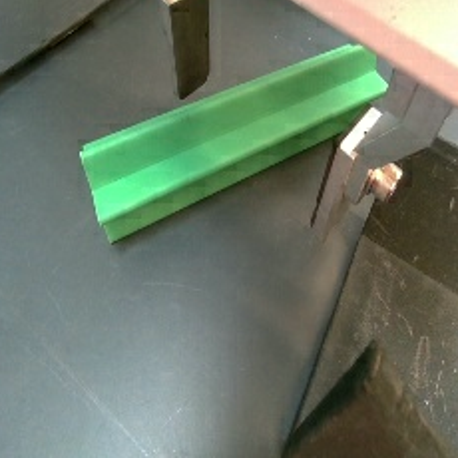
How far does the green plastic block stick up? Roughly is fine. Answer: 3 cm
